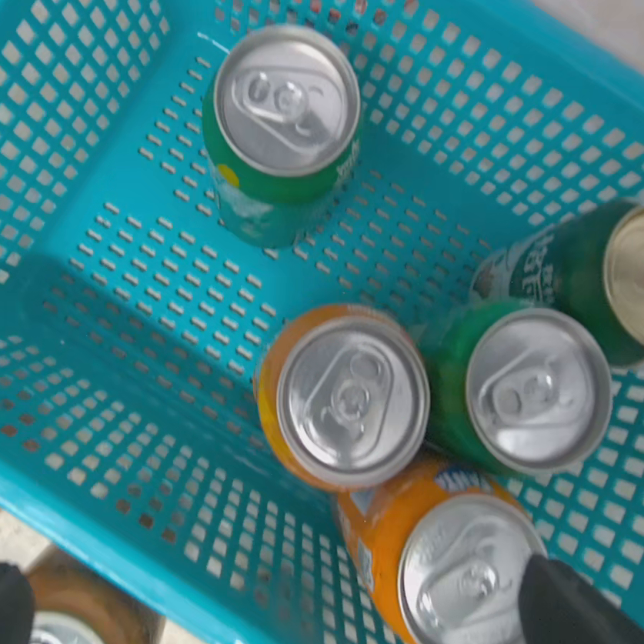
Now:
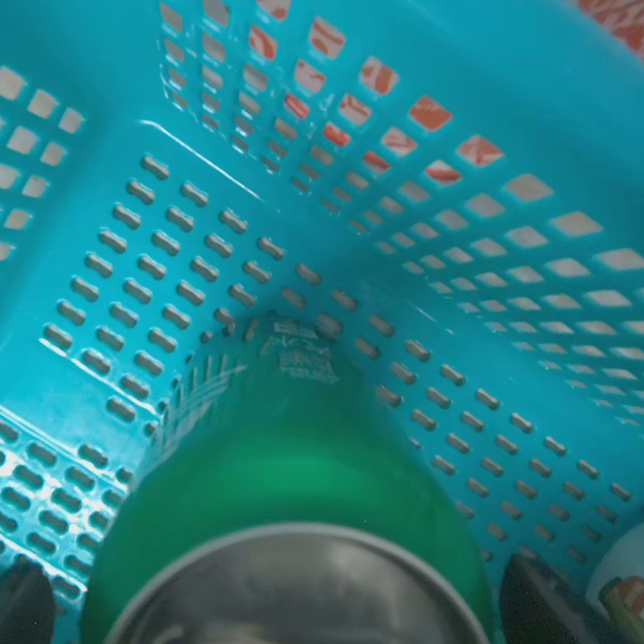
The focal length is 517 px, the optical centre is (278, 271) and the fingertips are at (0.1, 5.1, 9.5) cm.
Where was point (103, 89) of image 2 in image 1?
[181, 11]
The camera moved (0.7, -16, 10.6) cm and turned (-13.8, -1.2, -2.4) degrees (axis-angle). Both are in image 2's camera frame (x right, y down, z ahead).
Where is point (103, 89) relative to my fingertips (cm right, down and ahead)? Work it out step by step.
Same point in image 1: (181, 11)
Lens distortion: small, but non-square pixels can throw off triangulation
Estimated depth: about 14.9 cm
Right of the camera: about -5.1 cm
Down from the camera: about -4.9 cm
Offset = (right, down, depth) - fingertips = (-5.1, -4.9, 14.9) - (0.1, 5.1, 9.5) = (-5.2, -10.0, 5.4) cm
Between the fingers? no
